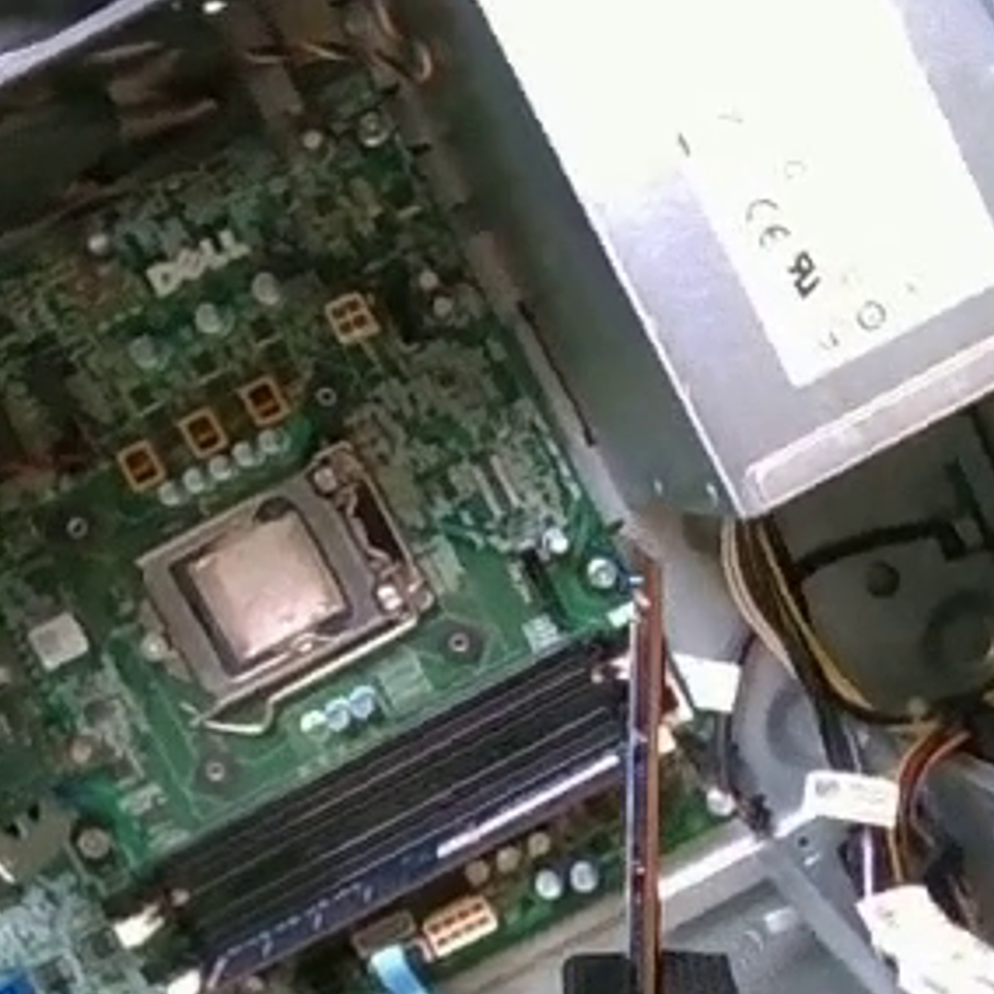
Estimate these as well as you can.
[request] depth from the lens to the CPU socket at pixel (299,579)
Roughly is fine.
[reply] approx. 0.37 meters
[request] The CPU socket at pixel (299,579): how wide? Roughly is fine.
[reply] approx. 0.07 meters
